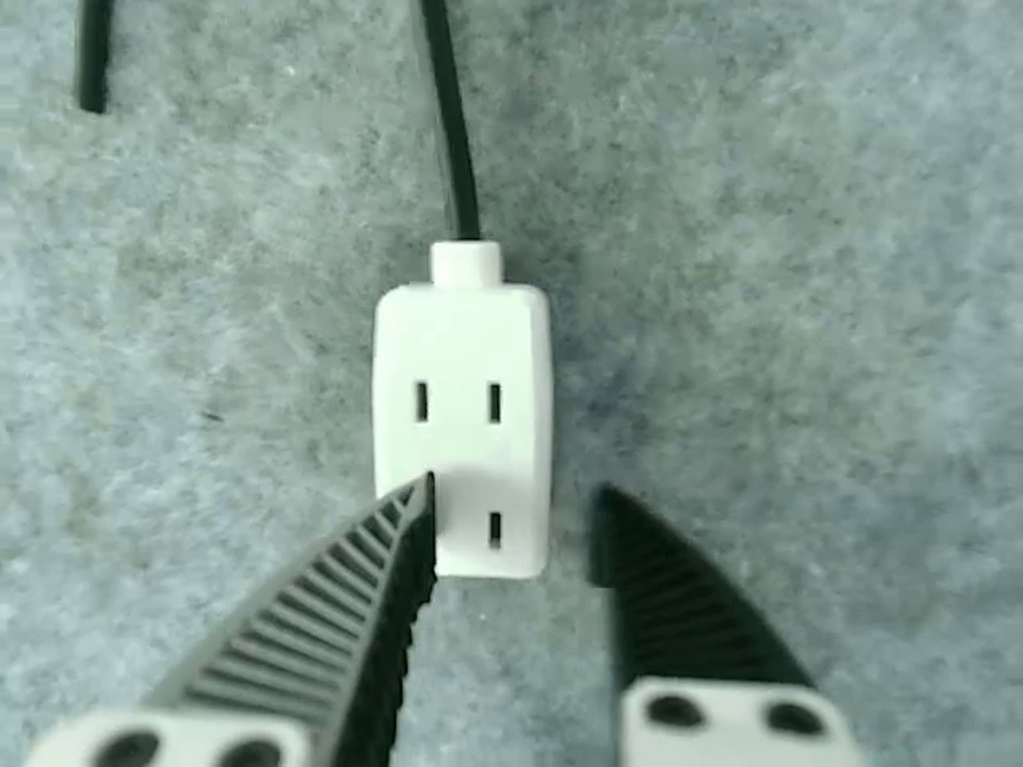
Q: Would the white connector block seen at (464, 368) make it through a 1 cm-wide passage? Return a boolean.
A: False
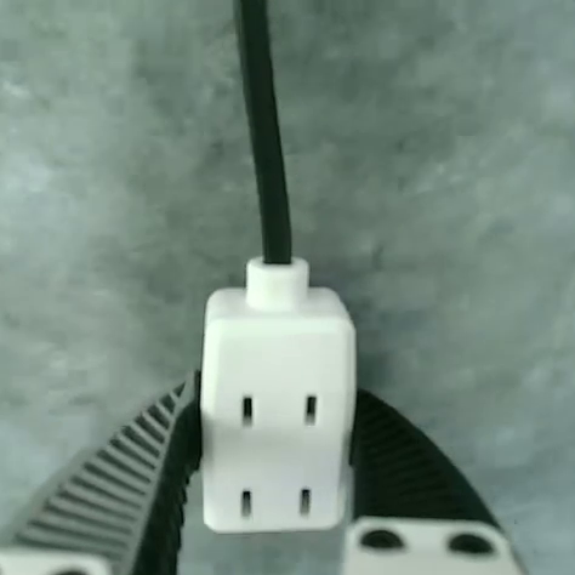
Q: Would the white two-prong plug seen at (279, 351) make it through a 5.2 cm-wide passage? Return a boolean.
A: True
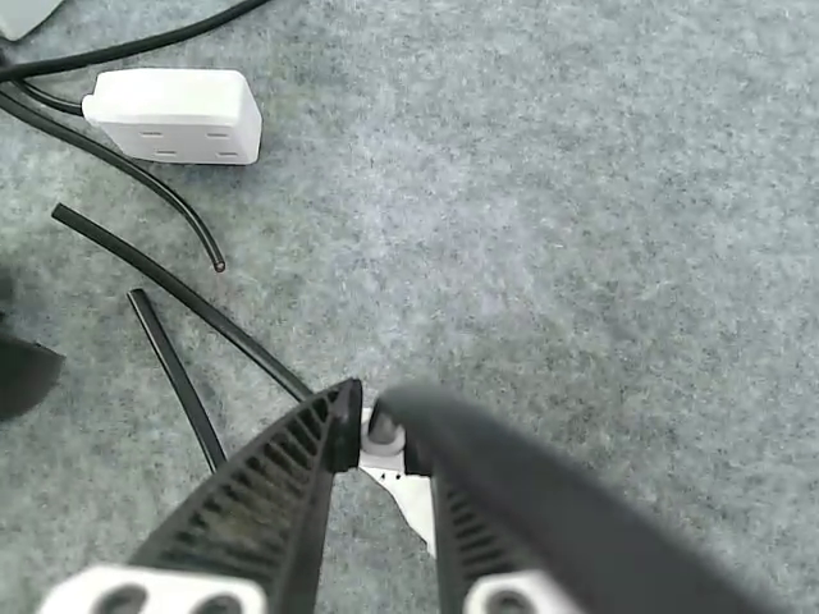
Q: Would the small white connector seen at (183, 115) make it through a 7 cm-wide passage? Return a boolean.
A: True
